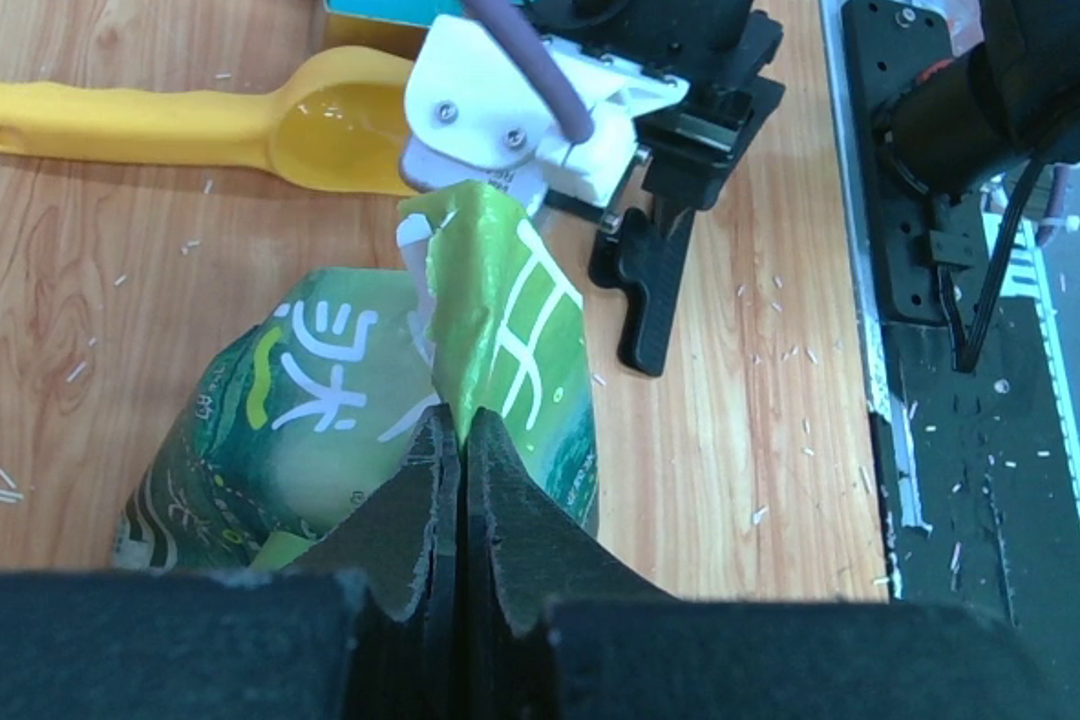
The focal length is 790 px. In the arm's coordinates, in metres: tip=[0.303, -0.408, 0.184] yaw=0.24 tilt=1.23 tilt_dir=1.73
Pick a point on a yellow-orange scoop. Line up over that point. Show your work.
Yellow-orange scoop: pixel (317, 132)
Going straight down, the gripper lands at: (363, 514)
Offset right in the picture ≈ -0.030 m
Offset up in the picture ≈ 0.139 m
Picture right, in the arm's axes = (cos(yaw), sin(yaw)) = (cos(0.24), sin(0.24)) = (0.971, 0.238)
Picture up, in the arm's axes = (-sin(yaw), cos(yaw)) = (-0.238, 0.971)
Move = offset right * picture right + offset up * picture up = -0.030 * (0.971, 0.238) + 0.139 * (-0.238, 0.971) = (-0.062, 0.128) m
Goal = tip + move = (0.303, -0.408) + (-0.062, 0.128) = (0.241, -0.280) m
Length of the move = sqrt((-0.062)^2 + 0.128^2) = 0.142 m
Lined up before the move (within 0.02 m)? 0.142 >= 0.02, so no
